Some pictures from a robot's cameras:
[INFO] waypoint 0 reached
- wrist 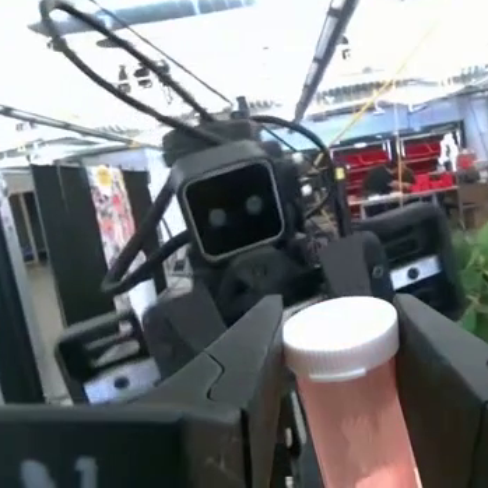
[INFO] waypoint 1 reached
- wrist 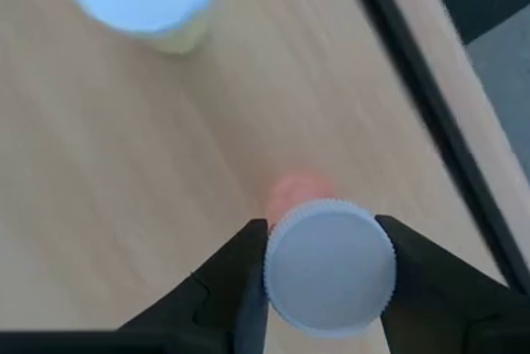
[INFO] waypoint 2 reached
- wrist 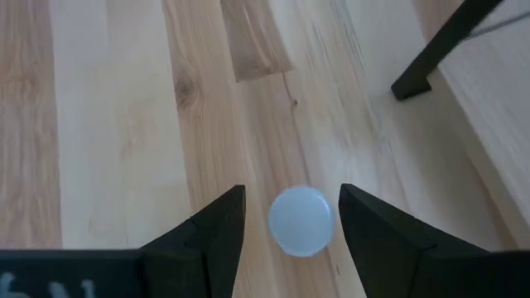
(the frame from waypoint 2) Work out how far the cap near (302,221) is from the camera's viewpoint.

Approx. 10.4 cm

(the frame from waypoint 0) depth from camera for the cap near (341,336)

Approx. 9.0 cm

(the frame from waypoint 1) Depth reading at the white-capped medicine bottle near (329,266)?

Approx. 8.6 cm

